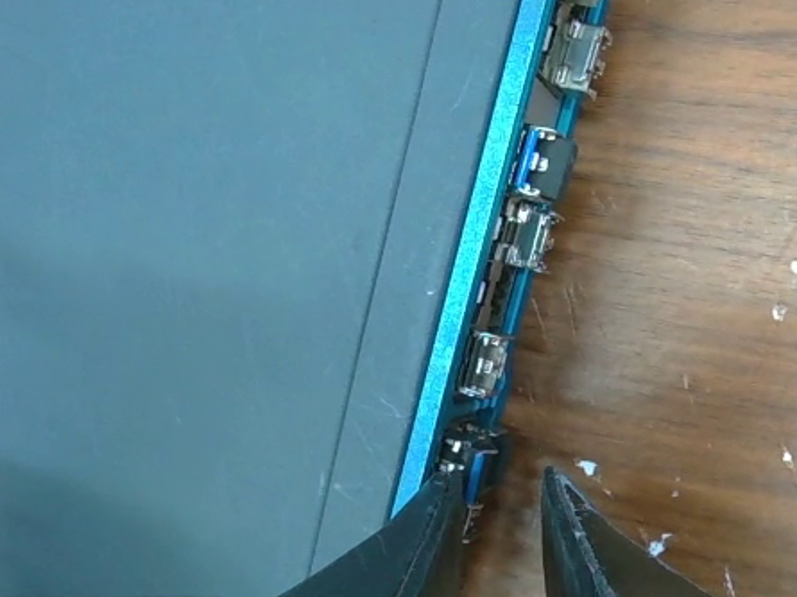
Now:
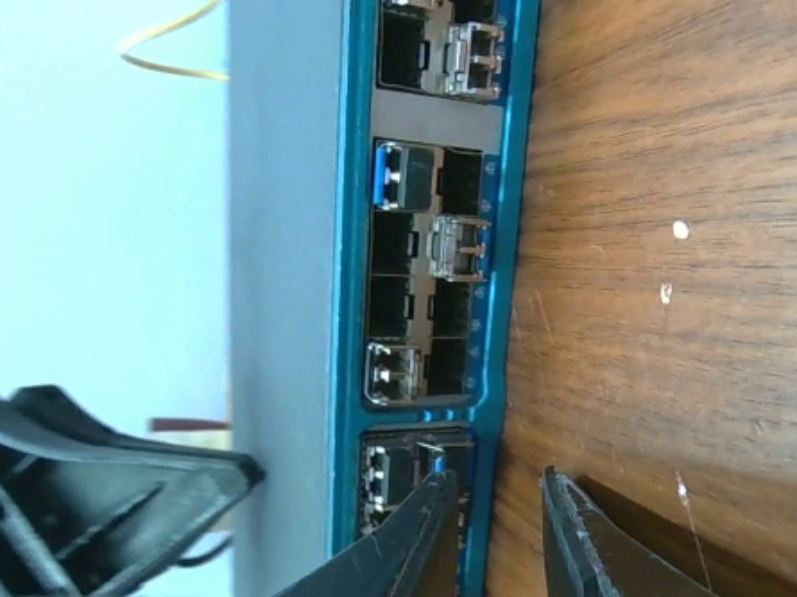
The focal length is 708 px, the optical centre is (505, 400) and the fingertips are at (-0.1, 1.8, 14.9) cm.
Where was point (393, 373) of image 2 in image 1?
[491, 365]
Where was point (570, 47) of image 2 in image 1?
[653, 77]
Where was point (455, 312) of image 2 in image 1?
[498, 297]
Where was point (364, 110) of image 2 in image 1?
[526, 89]
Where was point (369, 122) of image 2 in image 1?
[526, 103]
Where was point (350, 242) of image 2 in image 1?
[490, 224]
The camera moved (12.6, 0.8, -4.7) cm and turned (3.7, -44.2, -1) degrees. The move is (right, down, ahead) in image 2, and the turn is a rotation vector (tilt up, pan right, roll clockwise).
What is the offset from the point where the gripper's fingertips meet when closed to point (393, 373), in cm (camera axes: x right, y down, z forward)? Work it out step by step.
In image 1: (491, 365)
Lens distortion: small
Corrected for the turn = (491, 365) rotated by (-3.7, 44.2, 1) degrees = (1167, 415)
Parallax in x = 1167 - 393 = 774 px
Pixels from centre = 1167 - 505 = 662 px
Depth = (focal length * move right - pixels from centre * move ahead) / parallax = (708 * 12.6 - 662 * (-4.7)) / 774 = (8920.8 - (-3111.4)) / 774 = 12032.2 / 774 = 15.5 cm
Right of the camera = (x - centre x) * depth / focal length = (393 - 505) * 15.5 / 708 = -2.5 cm
Down from the camera = (y - centre y) * depth / focal length = (373 - 400) * 15.5 / 708 = -0.6 cm
Offset = (right, down, depth) - fingertips = (-2.5, -0.6, 15.5) - (-0.1, 1.8, 14.9) = (-2.4, -2.4, 0.6) cm
If I closed now, would that point be between the fingertips? no
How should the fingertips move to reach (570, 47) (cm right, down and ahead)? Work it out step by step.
In image 1: (653, 77)
Lens distortion: small
Corrected for the turn = (653, 77) rotated by (-3.7, 44.2, 1) degrees = (1537, -68)
Parallax in x = 1537 - 570 = 967 px
Pixels from centre = 1537 - 505 = 1032 px
Depth = (focal length * move right - pixels from centre * move ahead) / parallax = (708 * 12.6 - 1032 * (-4.7)) / 967 = (8920.8 - (-4850.4)) / 967 = 13771.2 / 967 = 14.2 cm
Right of the camera = (x - centre x) * depth / focal length = (570 - 505) * 14.2 / 708 = 1.3 cm
Down from the camera = (y - centre y) * depth / focal length = (47 - 400) * 14.2 / 708 = -7.1 cm
Offset = (right, down, depth) - fingertips = (1.3, -7.1, 14.2) - (-0.1, 1.8, 14.9) = (1.4, -8.9, -0.7) cm
If I closed now, would that point be between the fingertips? no
